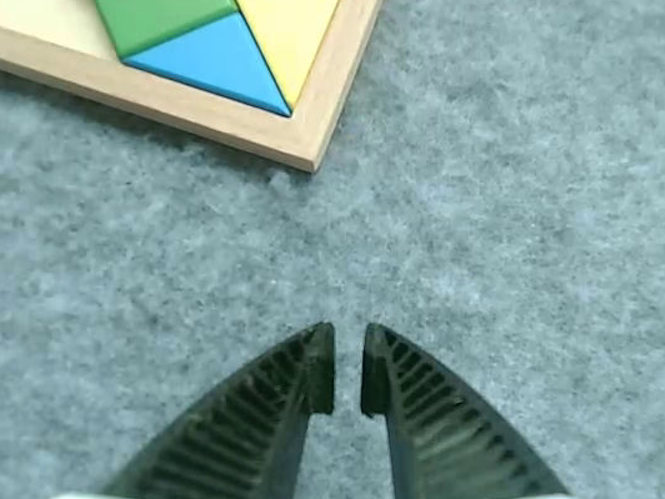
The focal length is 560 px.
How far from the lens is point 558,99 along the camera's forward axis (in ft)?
0.512

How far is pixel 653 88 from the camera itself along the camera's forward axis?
15.6 cm

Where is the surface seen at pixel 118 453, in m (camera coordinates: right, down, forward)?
(-0.051, 0.048, 0.140)

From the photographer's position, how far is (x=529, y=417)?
13.9cm

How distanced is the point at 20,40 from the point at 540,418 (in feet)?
0.549

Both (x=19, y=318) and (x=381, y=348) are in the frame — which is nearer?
(x=381, y=348)

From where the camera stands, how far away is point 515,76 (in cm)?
15.8

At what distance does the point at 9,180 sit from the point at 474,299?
0.127 m

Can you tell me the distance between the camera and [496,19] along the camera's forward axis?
0.162 meters

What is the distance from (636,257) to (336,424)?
0.090m

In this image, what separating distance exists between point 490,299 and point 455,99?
2.26 inches

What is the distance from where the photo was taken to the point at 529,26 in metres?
0.162

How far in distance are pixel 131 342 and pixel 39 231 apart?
3.9 centimetres

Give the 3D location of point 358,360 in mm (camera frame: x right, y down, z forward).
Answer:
(6, 28, 142)

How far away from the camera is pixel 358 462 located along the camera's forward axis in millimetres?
137

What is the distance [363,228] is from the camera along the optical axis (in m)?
0.150

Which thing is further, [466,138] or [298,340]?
[466,138]

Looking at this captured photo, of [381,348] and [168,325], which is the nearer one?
[381,348]

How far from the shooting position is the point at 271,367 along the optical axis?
4.35 inches

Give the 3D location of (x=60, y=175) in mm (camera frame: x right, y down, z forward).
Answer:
(-72, -20, 156)
